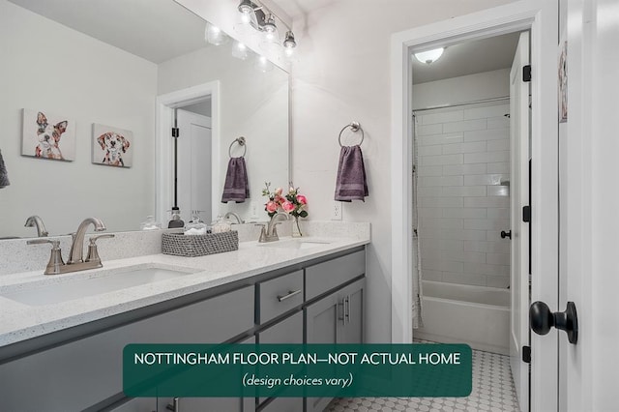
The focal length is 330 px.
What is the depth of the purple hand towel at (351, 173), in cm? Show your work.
Edges: (351, 145), (351, 202)
True size ~ 34.4 cm
Size in pixels = 202 - 145 = 57 px
Depth = focal length * true size / size in pixels = 330 * 34.4 / 57 = 199.2 cm
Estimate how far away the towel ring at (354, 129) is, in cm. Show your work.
Edges: (338, 134), (364, 134)
True size ~ 16.9 cm
Size in pixels = 364 - 338 = 26 px
Depth = focal length * true size / size in pixels = 330 * 16.9 / 26 = 214.5 cm
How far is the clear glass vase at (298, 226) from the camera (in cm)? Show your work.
Edges: (297, 217), (297, 237)
True size ~ 13.7 cm
Size in pixels = 237 - 217 = 20 px
Depth = focal length * true size / size in pixels = 330 * 13.7 / 20 = 226.1 cm
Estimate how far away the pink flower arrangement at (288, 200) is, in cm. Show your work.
Edges: (264, 203), (307, 203)
True size ~ 28.5 cm
Size in pixels = 307 - 264 = 43 px
Depth = focal length * true size / size in pixels = 330 * 28.5 / 43 = 218.7 cm
